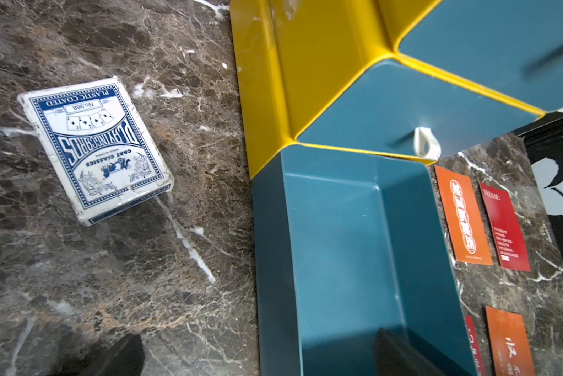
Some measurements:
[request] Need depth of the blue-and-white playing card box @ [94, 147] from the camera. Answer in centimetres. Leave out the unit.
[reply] 17
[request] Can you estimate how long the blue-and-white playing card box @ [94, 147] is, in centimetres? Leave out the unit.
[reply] 9
